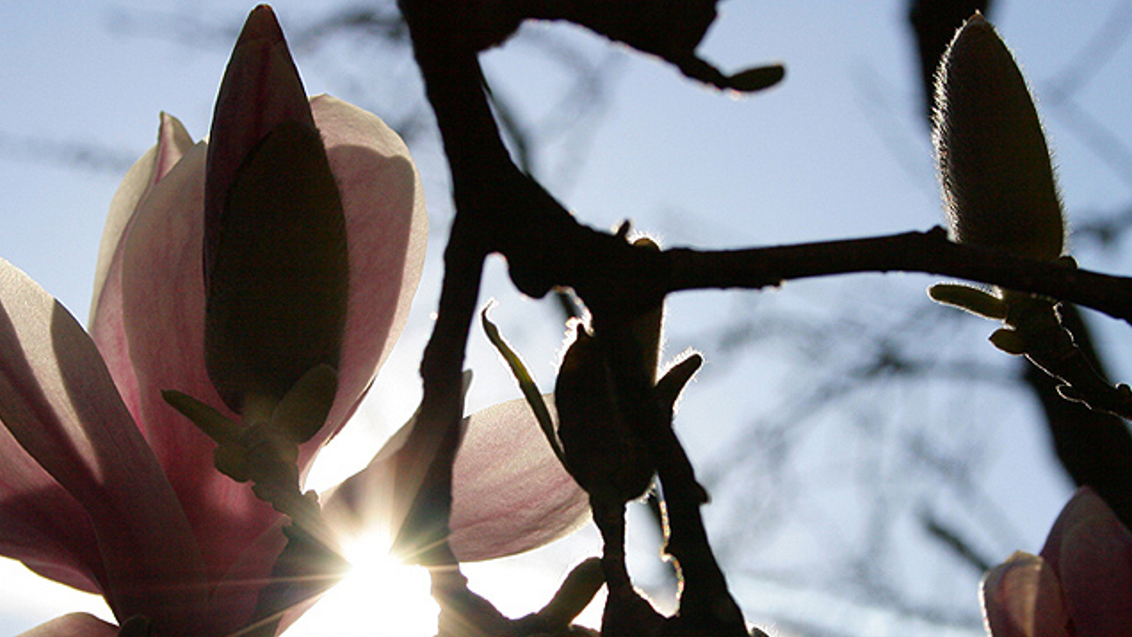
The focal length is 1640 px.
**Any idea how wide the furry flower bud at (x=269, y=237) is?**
about 2.3 cm

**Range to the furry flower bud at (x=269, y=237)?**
about 27.2 cm

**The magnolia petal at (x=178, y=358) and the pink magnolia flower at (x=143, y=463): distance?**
about 2.1 cm

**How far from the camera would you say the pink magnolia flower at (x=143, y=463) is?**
about 28.8 cm

